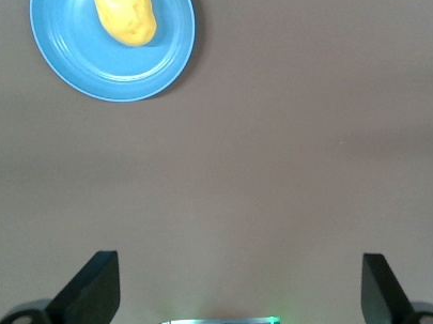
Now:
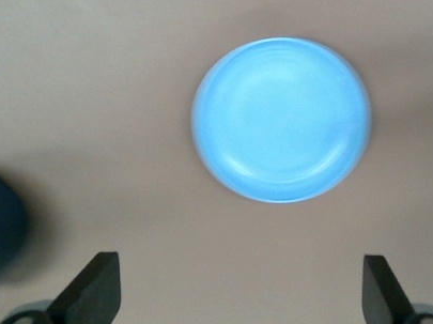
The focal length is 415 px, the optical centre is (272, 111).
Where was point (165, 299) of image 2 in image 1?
out of view
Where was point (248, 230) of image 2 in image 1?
[83, 129]
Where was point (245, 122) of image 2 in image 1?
[84, 20]
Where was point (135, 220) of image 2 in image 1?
out of view
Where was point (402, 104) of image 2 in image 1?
[237, 29]
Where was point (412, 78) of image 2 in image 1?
[248, 5]
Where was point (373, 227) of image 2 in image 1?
[202, 144]
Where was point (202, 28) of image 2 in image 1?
out of view
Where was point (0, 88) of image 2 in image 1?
out of view
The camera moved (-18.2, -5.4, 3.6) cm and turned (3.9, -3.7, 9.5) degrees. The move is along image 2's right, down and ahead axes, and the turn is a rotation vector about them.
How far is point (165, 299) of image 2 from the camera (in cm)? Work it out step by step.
Same point in image 1: out of view, so can't triangulate
Depth ≈ 57.3 cm
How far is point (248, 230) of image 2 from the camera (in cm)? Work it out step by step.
Same point in image 1: (83, 129)
Lens distortion: small
Without the rotation = (83, 129) rotated by (-3.9, 3.7, -9.5) degrees = (121, 185)
Parallax in x = 121 − 248 = -127 px
Pixels from centre = 121 − 272 = -151 px
Depth = (focal length × move right − pixels from centre × move ahead) / parallax = (415 × (-18.2) − (-151) × 3.6) / (-127) = (-7553 − (-543.6)) / (-127) = -7009.4 / (-127) = 55.2 cm
